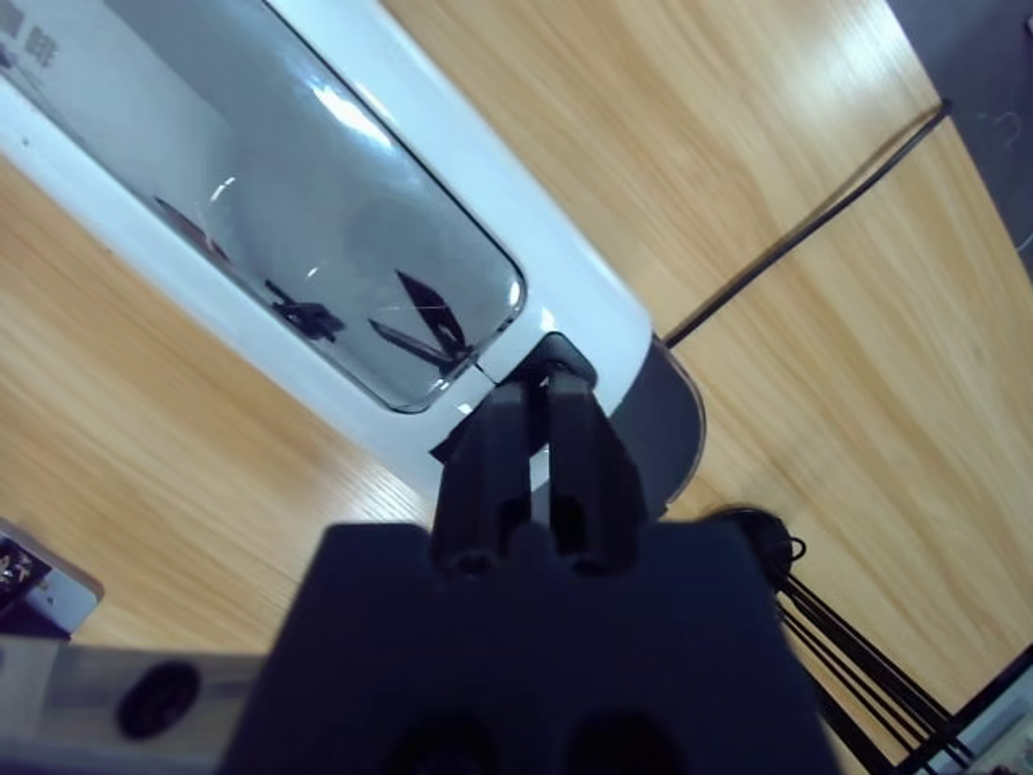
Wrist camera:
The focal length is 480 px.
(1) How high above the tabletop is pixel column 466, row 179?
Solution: Its height is 21.3 centimetres.
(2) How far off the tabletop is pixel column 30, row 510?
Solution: Its height is 0.0 centimetres.
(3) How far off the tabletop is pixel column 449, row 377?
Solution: It's 21.8 centimetres up.
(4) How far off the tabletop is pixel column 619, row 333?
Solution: Its height is 21.1 centimetres.
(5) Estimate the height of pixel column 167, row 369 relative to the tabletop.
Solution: Its height is 0.0 centimetres.
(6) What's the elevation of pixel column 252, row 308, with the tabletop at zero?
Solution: Its height is 21.0 centimetres.
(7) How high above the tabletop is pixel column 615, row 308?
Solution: Its height is 20.8 centimetres.
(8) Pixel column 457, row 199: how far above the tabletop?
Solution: It's 21.5 centimetres up.
